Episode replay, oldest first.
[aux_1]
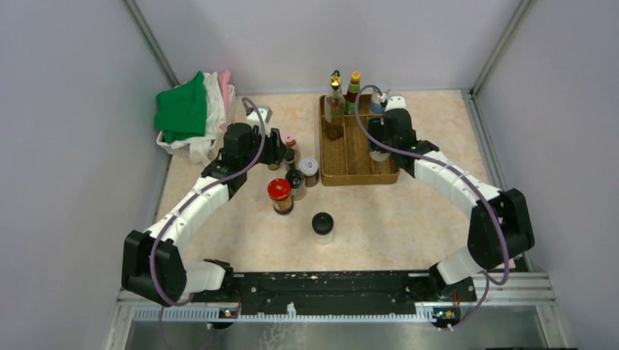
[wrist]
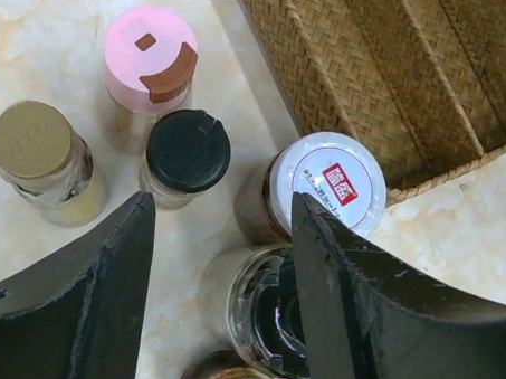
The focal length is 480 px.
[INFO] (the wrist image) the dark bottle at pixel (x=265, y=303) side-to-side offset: right: 2.0 centimetres
